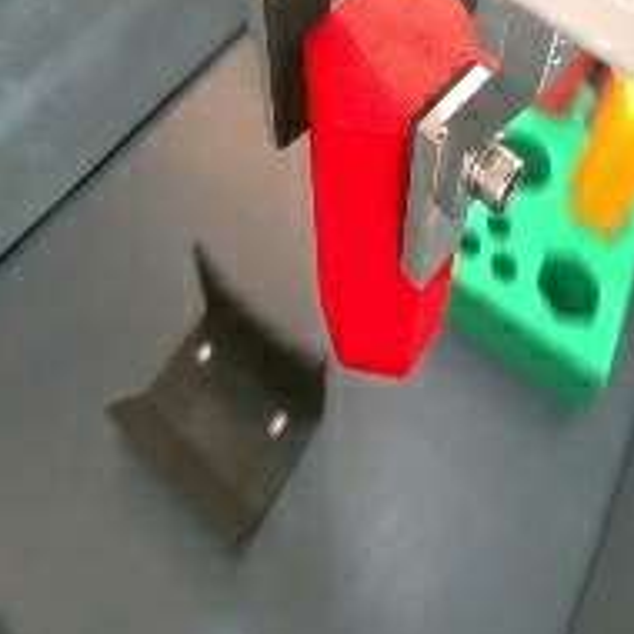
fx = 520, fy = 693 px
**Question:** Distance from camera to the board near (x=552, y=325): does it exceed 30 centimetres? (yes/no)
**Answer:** Yes

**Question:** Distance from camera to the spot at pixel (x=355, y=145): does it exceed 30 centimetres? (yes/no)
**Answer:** No

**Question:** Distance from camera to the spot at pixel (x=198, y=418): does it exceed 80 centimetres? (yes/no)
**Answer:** No

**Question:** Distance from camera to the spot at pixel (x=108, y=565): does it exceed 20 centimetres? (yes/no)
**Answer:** Yes

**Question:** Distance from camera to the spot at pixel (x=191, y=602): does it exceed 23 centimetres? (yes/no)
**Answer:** Yes

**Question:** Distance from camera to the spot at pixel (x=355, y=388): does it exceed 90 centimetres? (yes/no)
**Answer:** No

